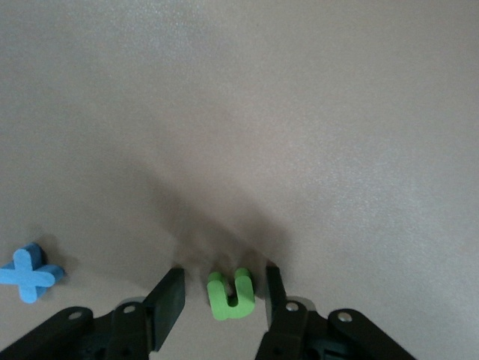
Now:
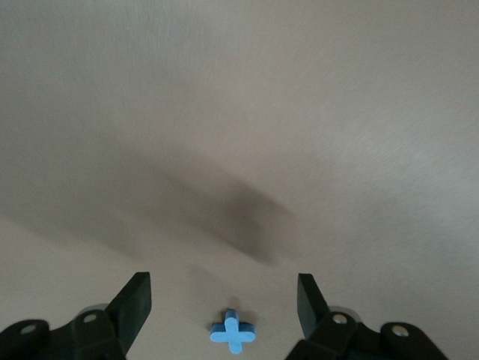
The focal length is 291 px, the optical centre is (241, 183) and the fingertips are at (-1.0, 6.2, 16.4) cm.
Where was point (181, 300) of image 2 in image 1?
out of view
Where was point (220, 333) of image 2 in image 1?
[7, 271]
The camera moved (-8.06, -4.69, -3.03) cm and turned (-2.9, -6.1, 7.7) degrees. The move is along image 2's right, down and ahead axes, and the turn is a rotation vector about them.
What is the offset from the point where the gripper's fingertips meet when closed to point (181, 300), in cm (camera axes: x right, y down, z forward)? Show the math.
In image 1: out of view, so can't triangulate
Depth by eye ~ 19.1 cm
Right of the camera = (x - centre x) * depth / focal length = (181 - 241) * 19.1 / 291 = -3.9 cm
Down from the camera = (y - centre y) * depth / focal length = (300 - 183) * 19.1 / 291 = 7.7 cm
From the fingertips = (right, down, depth) - fingertips = (-3.9, 7.7, 19.1) - (-1.0, 6.2, 16.4) = (-2.9, 1.5, 2.7) cm
Between the fingers? no
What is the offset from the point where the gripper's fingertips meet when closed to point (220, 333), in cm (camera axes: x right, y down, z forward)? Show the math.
In image 1: (7, 271)
Lens distortion: small
With the camera's turn undone = (7, 271) rotated by (2.9, 6.1, -7.7) degrees = (68, 275)
Disparity in x = 68 - 220 = -152 px
Pixels from centre = 68 - 241 = -173 px
Depth = (focal length * move right - pixels from centre * move ahead) / disparity = (291 * (-8.06) - (-173) * (-3.03)) / (-152) = (-2345.46 - 524.19) / (-152) = -2869.65 / (-152) = 18.9 cm
Right of the camera = (x - centre x) * depth / focal length = (220 - 241) * 18.9 / 291 = -1.4 cm
Down from the camera = (y - centre y) * depth / focal length = (333 - 183) * 18.9 / 291 = 9.7 cm
From the fingertips = (right, down, depth) - fingertips = (-1.4, 9.7, 18.9) - (-1.0, 6.2, 16.4) = (-0.4, 3.5, 2.5) cm
Between the fingers? no
